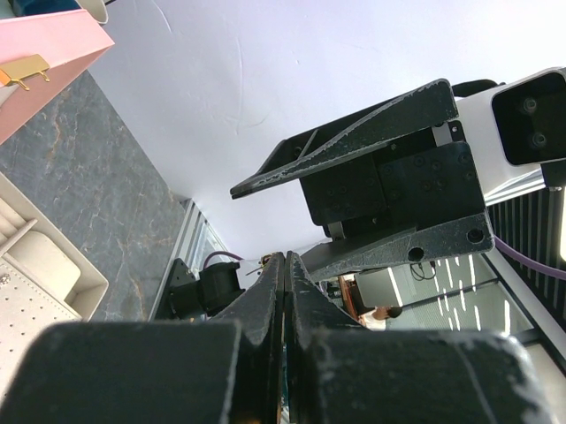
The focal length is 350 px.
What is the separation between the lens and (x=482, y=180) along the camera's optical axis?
0.638 ft

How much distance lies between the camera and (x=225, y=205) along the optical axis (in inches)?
34.98

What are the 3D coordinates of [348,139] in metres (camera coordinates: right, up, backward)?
(0.030, 0.037, -0.172)

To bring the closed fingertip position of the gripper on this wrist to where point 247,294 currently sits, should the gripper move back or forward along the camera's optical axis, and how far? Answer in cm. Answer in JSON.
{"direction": "back", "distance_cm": 5.2}

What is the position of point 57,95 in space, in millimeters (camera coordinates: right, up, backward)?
(-364, 186, -542)

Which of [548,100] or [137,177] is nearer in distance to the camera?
[548,100]

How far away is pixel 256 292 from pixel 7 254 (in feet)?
1.023

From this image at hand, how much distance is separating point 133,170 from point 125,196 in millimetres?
78

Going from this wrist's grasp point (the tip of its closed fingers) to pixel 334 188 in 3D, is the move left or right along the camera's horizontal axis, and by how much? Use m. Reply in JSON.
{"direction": "right", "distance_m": 0.031}

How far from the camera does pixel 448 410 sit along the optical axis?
2.9 cm

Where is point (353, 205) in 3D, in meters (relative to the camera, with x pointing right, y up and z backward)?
(0.040, 0.005, -0.214)

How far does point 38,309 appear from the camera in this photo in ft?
1.026

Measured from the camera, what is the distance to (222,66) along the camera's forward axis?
69.0 cm

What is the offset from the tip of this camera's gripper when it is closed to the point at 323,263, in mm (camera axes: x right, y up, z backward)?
(19, -6, -20)

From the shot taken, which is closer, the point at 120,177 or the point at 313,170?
the point at 313,170

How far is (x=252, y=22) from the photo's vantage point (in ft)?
2.120

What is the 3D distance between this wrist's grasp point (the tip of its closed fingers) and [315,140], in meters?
0.083

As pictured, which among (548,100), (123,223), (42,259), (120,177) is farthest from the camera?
(120,177)

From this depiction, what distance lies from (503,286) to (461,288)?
427 mm

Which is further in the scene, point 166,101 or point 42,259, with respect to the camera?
point 166,101

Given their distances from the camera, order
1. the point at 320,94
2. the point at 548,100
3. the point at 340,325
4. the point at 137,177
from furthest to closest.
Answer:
the point at 320,94 > the point at 137,177 > the point at 548,100 > the point at 340,325

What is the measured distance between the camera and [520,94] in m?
0.175

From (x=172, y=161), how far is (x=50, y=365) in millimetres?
817

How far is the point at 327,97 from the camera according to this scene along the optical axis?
0.733m

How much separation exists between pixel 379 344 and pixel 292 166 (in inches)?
5.25

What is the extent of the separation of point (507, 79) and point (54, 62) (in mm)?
831

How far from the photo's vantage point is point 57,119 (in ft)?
1.715
